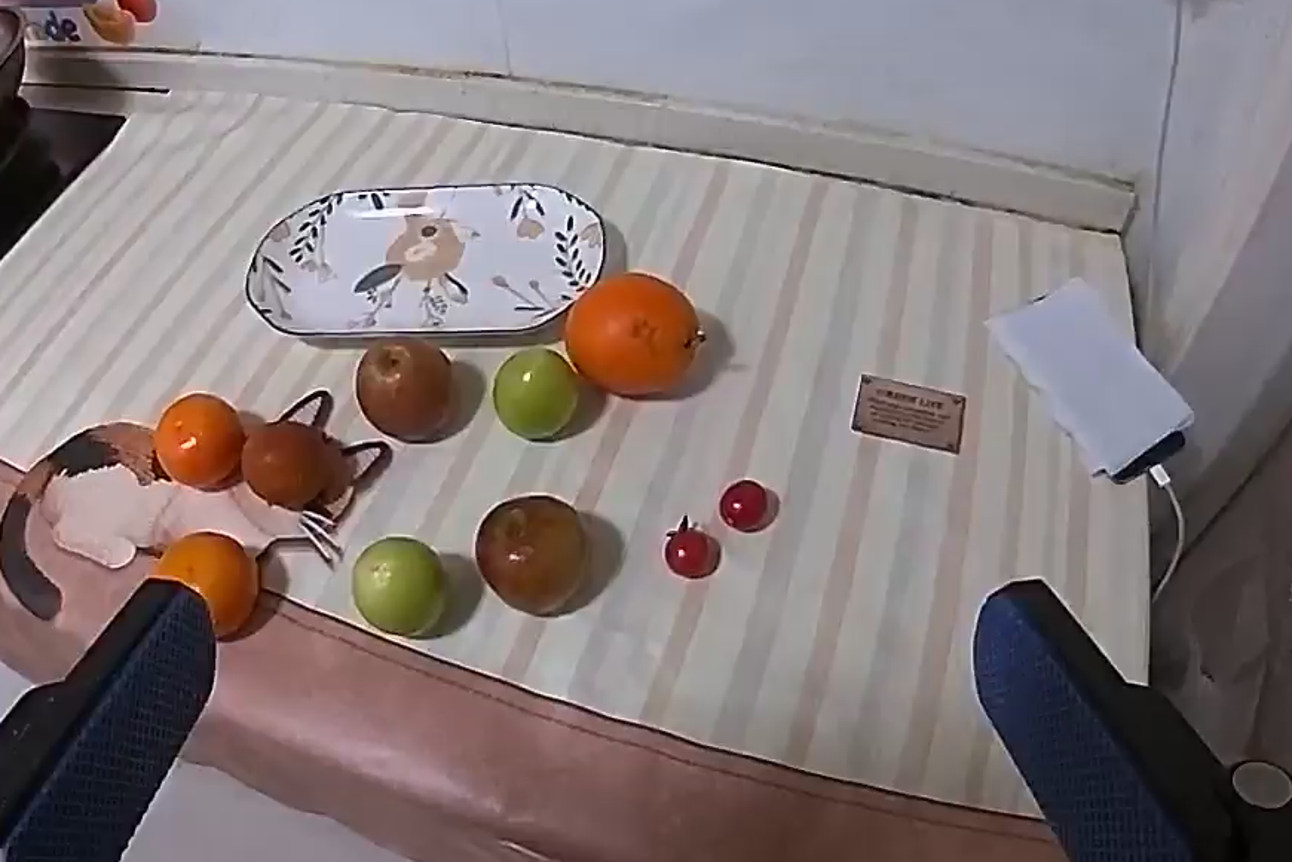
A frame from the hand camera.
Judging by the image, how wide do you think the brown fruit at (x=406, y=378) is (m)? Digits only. 0.062
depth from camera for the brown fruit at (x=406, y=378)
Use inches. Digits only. 22.3
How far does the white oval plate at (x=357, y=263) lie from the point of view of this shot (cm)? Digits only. 70.6
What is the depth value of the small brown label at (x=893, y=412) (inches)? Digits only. 23.1
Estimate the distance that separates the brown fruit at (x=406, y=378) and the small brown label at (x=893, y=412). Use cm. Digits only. 31.7
